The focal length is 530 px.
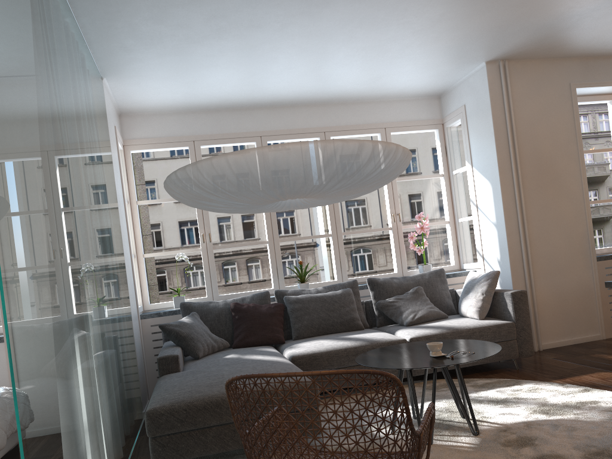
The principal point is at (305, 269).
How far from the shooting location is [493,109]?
502cm

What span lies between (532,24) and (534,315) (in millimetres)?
2573

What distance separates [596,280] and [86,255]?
469 centimetres

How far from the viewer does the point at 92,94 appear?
368cm

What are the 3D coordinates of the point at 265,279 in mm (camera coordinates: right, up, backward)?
(-4559, -1148, -59721)

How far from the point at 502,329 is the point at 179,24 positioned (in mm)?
3367

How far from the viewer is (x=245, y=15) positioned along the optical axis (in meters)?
3.55

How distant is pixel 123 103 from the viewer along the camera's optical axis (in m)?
4.93

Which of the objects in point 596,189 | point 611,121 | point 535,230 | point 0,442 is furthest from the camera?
point 596,189

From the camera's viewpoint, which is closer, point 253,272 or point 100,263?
point 100,263

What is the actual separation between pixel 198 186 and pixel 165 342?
2.37 metres

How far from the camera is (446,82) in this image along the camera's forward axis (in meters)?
5.48

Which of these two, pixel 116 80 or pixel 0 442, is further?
pixel 116 80

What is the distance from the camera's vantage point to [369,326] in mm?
5124

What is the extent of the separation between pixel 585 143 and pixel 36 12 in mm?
59952

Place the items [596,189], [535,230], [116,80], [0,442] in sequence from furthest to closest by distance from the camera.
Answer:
[596,189]
[535,230]
[116,80]
[0,442]

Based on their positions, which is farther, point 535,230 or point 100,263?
point 535,230

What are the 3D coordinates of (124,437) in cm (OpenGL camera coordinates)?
(-111, -103, -322)

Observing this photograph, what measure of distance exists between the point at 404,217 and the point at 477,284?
50.8 metres

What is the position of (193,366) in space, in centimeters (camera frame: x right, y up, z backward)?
(-83, -72, -390)

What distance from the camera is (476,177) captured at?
5423 millimetres

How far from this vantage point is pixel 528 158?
200 inches

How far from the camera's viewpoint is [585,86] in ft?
17.1
